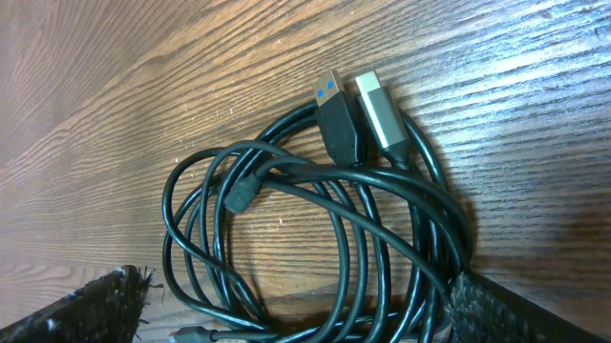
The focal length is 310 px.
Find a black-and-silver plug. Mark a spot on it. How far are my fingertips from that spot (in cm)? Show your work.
Where the fingertips would meet: pixel (302, 283), depth ≈ 9.5 cm
Black-and-silver plug: pixel (387, 127), depth ≈ 10.6 cm
Forward = object depth - fingertip depth = 10.6 - 9.5 = 1.1 cm
Right of the fingertips ≈ 2.9 cm
Down from the fingertips ≈ -5.0 cm
Distance = √(forward² + right² + down²) = √(1.1² + 2.9² + (-5.0)²) = 5.9 cm
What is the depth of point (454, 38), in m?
0.109
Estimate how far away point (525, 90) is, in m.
0.098
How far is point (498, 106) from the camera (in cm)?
10.3
